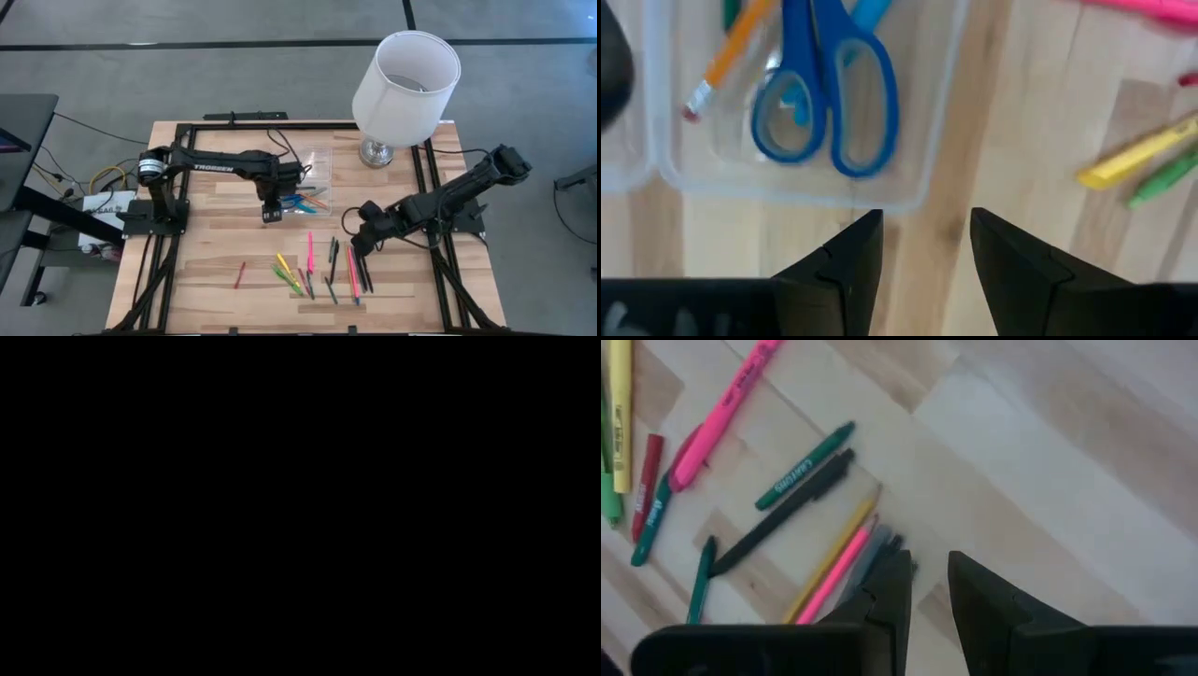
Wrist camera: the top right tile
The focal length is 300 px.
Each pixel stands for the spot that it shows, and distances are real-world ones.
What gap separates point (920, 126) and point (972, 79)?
42 mm

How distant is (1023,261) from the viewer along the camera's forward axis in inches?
2.71

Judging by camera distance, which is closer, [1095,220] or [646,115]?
[646,115]

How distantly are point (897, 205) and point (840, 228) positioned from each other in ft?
0.128

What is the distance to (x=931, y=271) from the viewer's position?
212mm

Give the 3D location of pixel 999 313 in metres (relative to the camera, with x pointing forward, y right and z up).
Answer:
(0.082, 0.027, -0.039)

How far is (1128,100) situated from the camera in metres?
0.201

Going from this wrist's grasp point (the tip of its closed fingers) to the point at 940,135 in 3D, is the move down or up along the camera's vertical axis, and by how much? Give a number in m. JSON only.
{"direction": "up", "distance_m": 0.041}

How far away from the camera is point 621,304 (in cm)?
3.5

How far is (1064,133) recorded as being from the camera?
0.657ft

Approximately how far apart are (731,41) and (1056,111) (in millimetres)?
189

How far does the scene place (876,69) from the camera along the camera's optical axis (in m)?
0.171

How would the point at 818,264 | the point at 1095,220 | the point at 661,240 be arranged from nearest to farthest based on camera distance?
the point at 818,264 < the point at 661,240 < the point at 1095,220

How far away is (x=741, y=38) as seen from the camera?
13.6 centimetres

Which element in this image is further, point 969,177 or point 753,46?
point 969,177

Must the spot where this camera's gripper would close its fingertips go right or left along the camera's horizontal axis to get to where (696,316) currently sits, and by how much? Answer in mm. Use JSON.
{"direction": "left", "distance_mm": 34}

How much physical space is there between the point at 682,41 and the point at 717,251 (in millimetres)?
120

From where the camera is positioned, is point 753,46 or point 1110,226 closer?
point 753,46

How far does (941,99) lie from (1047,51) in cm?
7.3

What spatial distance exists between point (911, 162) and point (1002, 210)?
0.245ft

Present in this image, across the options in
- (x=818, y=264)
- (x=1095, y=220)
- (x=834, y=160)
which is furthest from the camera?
(x=1095, y=220)

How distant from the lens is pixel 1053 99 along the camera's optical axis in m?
0.193

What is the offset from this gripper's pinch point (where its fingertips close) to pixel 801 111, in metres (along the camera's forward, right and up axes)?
(0.050, -0.063, 0.050)

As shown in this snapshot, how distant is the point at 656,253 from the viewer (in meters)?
0.179

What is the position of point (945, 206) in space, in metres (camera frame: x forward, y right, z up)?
(0.201, 0.029, -0.024)

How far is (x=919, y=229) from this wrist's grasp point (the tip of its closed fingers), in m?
0.095

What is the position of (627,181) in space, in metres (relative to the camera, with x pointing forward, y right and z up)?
(0.166, -0.152, -0.006)
